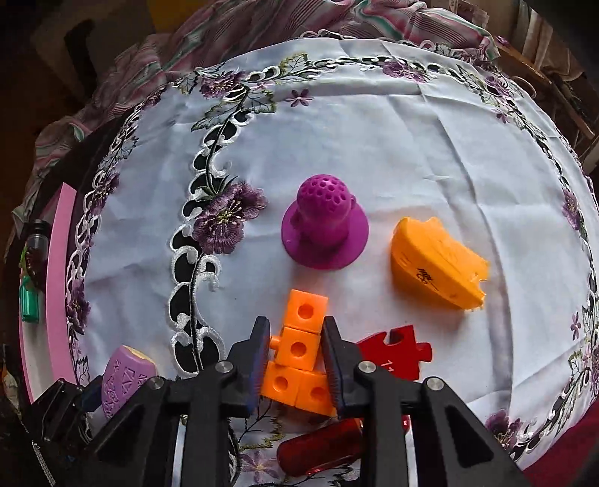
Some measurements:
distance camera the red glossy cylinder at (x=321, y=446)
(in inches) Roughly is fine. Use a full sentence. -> The range from the camera to the red glossy cylinder at (x=321, y=446) is 3 in.
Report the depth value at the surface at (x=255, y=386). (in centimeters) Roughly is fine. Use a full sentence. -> In this image, the depth of the surface at (x=255, y=386) is roughly 8 cm.
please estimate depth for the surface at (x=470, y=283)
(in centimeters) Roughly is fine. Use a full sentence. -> From the lens, the surface at (x=470, y=283) is about 10 cm away.
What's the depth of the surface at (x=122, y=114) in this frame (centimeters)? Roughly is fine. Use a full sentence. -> Looking through the camera, the surface at (x=122, y=114) is about 27 cm away.
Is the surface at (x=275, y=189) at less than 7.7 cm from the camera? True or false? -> False
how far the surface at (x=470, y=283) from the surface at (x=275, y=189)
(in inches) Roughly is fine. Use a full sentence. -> The Euclidean distance from the surface at (x=470, y=283) to the surface at (x=275, y=189) measures 6 in.
